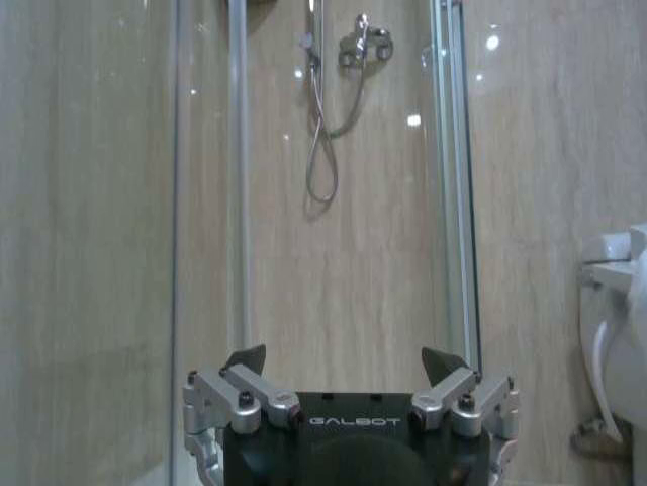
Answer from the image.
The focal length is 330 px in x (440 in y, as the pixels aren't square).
- depth diff the spot at pixel x=282, y=134 - the spot at pixel x=596, y=449: 1.0ft
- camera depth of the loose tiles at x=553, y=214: not in view
